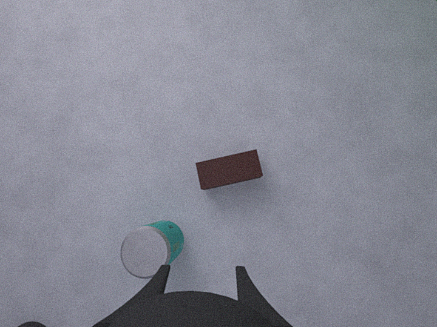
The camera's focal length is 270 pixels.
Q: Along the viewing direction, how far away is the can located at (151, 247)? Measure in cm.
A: I'd estimate 38.0 centimeters.
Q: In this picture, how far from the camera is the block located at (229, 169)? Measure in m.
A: The block located at (229, 169) sits about 0.448 meters away.
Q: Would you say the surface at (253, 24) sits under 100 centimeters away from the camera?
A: Yep.
